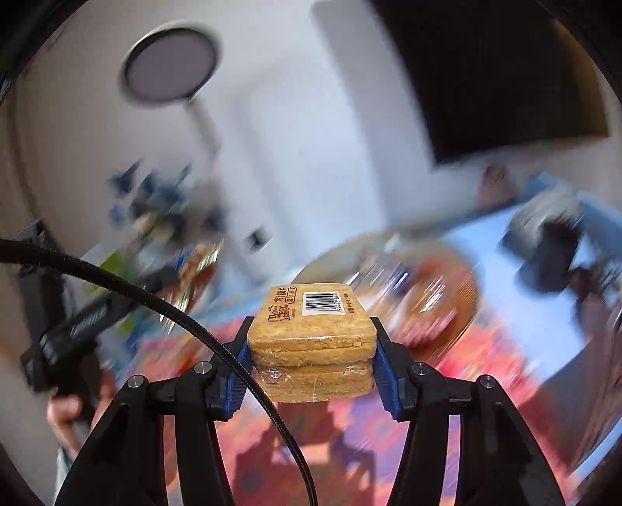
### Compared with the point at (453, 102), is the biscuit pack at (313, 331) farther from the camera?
no

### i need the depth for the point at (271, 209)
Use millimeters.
494 mm

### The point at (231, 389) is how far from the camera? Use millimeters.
69 mm

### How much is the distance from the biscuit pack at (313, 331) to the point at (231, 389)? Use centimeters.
4.2 cm

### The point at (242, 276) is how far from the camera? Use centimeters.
57.6 cm

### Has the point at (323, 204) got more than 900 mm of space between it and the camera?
no

